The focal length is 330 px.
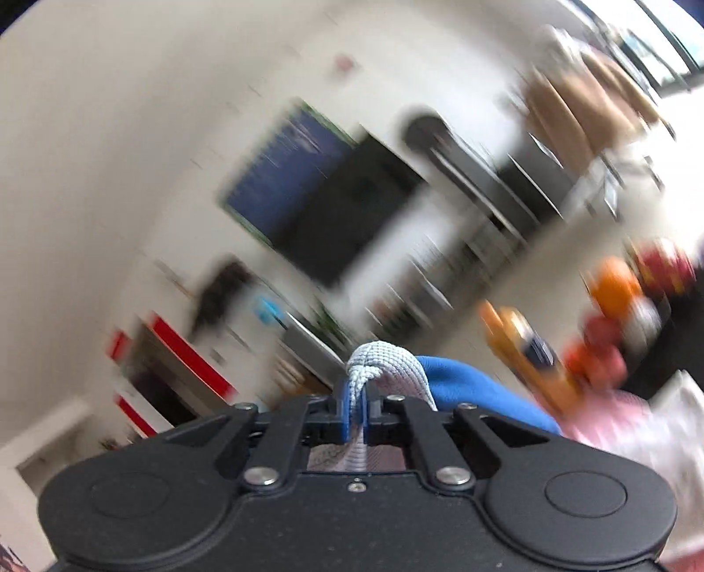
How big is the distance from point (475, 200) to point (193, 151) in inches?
94.87

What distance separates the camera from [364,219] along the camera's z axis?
96.02 inches

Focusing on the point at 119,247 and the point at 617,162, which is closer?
the point at 617,162

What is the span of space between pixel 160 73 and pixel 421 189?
82.69 inches

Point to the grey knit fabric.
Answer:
[387, 357]

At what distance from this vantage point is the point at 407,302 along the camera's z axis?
2.426m

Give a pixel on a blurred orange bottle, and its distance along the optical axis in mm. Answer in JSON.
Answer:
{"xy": [524, 348], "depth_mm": 526}

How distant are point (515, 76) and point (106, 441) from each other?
20.482ft

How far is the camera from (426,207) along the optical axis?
2.411 m

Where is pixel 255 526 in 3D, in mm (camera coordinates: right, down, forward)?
(-18, 38, 44)

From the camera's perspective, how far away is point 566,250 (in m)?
1.717

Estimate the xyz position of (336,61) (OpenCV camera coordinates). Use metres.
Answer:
(-0.193, -2.042, 2.226)

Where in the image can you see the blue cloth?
[475, 392]

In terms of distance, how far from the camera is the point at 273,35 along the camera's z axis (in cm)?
193.2

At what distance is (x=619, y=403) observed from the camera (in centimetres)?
44.2

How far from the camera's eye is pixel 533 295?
1.760m

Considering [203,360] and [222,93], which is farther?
[203,360]

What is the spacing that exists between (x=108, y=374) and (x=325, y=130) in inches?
138.60

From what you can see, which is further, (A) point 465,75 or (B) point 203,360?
(B) point 203,360

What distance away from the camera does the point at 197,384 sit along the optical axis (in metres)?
3.013
